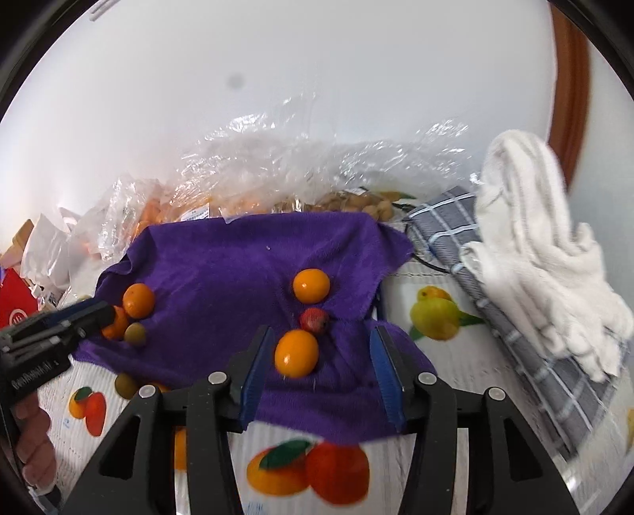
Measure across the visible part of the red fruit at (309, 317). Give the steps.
Real span ≈ 2.1 cm
Edge pixels: (301, 314), (325, 325)
Apparent span = √((325 − 301)² + (325 − 314)²) = 26 px
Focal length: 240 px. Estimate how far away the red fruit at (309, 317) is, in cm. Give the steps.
Depth = focal length × real span ÷ apparent span = 240 × 2.1 ÷ 26 = 19.4 cm
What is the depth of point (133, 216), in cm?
29.6
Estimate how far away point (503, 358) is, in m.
0.160
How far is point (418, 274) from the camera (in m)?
0.246
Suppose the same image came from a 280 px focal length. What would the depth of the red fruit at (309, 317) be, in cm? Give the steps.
Depth = focal length × real span ÷ apparent span = 280 × 2.1 ÷ 26 = 22.6 cm
